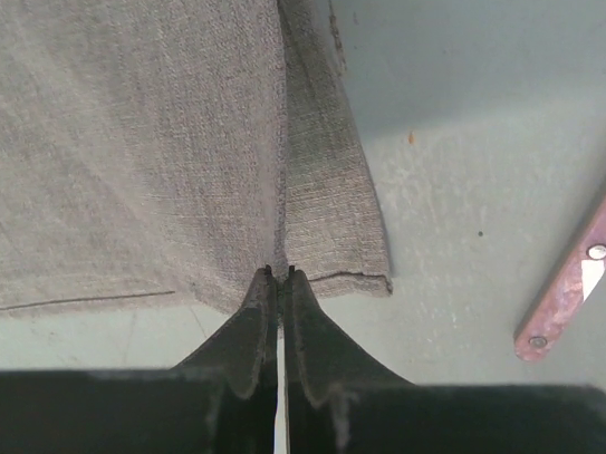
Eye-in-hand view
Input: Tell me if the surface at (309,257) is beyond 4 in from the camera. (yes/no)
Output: yes
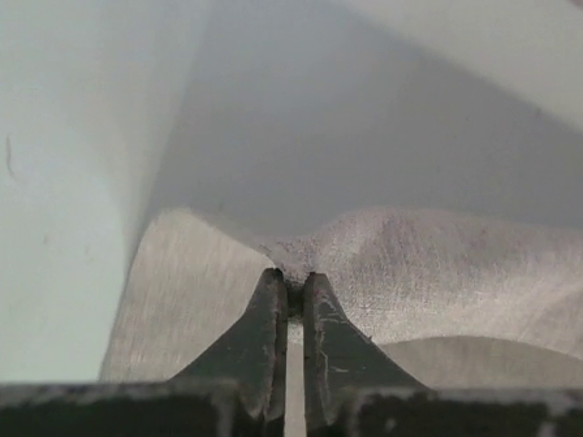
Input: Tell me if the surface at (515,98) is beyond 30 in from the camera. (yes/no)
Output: no
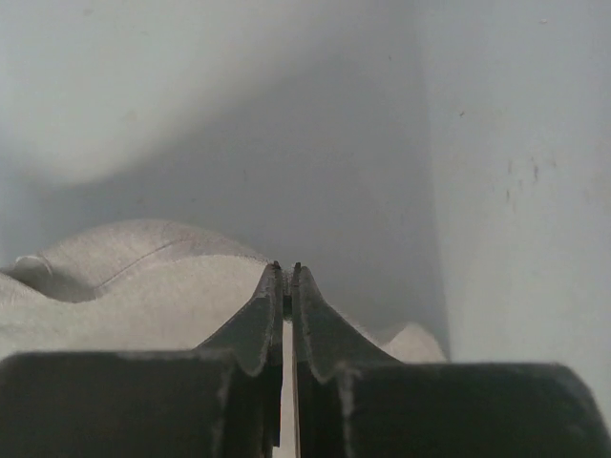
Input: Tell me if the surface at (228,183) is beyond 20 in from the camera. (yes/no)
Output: no
